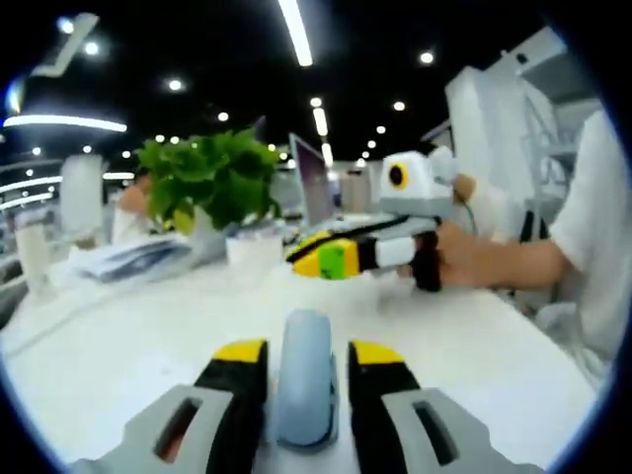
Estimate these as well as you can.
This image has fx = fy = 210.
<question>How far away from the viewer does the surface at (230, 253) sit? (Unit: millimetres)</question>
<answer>The camera is 345 millimetres from the surface at (230, 253).</answer>
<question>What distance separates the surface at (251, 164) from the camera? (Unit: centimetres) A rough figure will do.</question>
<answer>Close to 38 centimetres.</answer>
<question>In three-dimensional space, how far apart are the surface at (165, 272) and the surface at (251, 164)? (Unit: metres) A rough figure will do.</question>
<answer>Just about 0.26 metres.</answer>
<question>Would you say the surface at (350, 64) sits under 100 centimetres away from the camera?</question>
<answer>No.</answer>
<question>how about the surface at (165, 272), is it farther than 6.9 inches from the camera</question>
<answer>Yes.</answer>
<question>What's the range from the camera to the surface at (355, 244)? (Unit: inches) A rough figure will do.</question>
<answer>Roughly 6 inches from the viewpoint.</answer>
